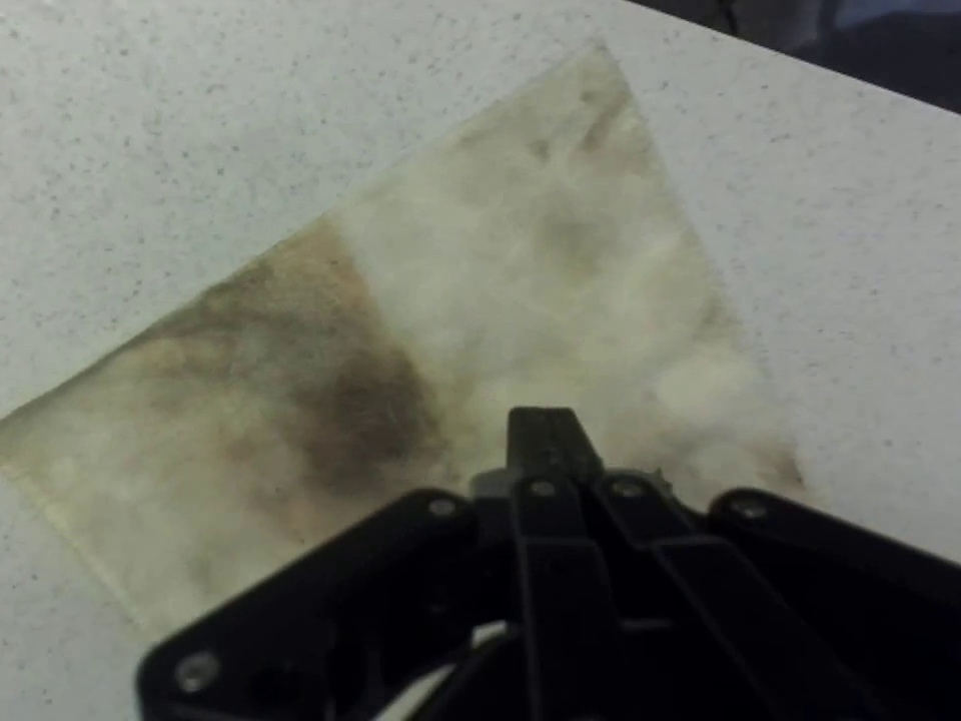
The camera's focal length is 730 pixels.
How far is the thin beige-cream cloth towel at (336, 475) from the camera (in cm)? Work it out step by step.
True size ≈ 29.3 cm
Edges: (121, 599), (708, 262)
Size in pixels = √((708 - 121)² + (599 - 262)²) = 677 px
Depth = focal length · true size / size in pixels = 730 · 29.3 / 677 = 31.6 cm
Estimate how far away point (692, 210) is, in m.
0.307
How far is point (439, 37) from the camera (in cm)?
27.4
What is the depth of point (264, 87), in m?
0.271
